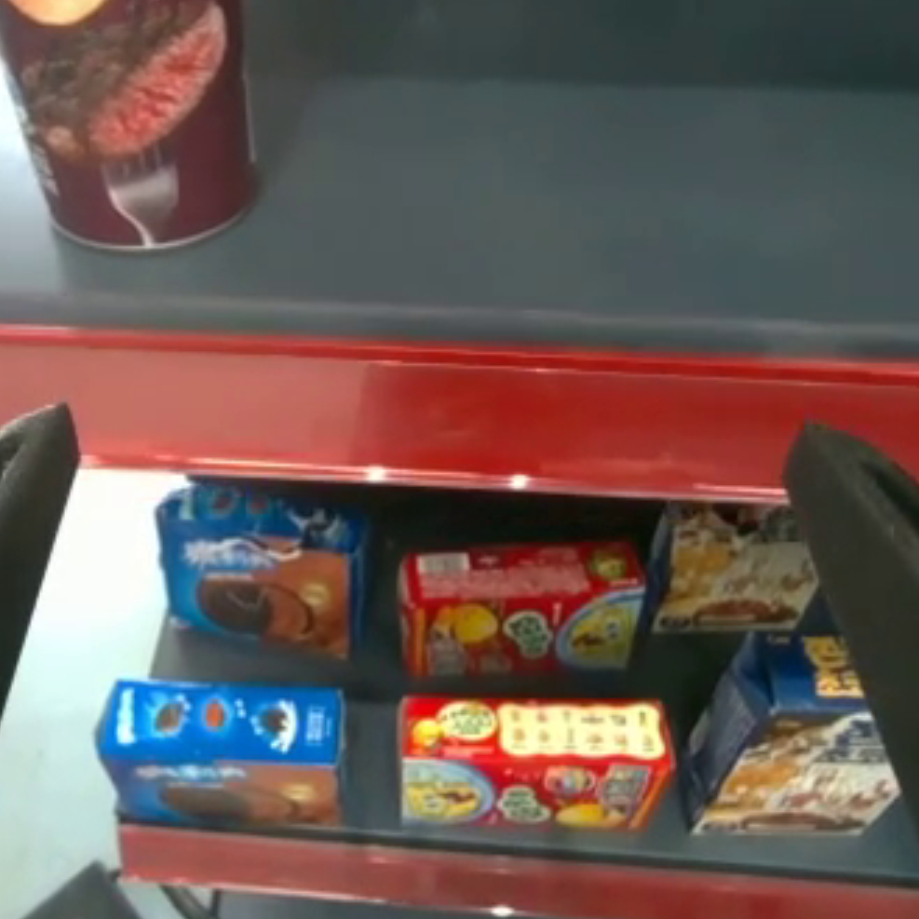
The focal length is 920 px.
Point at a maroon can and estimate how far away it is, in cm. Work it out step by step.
Pixel: (118, 51)
Edges: (23, 120), (243, 101)
Size in pixels = sqrt((243 - 23)^2 + (120 - 101)^2) = 221 px
True size: about 5.8 cm
Distance from the camera = focal length * true size / size in pixels = 920 * 5.8 / 221 = 24.1 cm
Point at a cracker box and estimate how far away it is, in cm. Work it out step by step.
Pixel: (509, 761)
Edges: (402, 759), (670, 766)
Size in pixels = sqrt((670 - 402)^2 + (766 - 759)^2) = 268 px
True size: about 14.6 cm
Distance from the camera = focal length * true size / size in pixels = 920 * 14.6 / 268 = 50.1 cm
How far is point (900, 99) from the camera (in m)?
0.312
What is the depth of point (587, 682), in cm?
60.9
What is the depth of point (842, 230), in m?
0.260
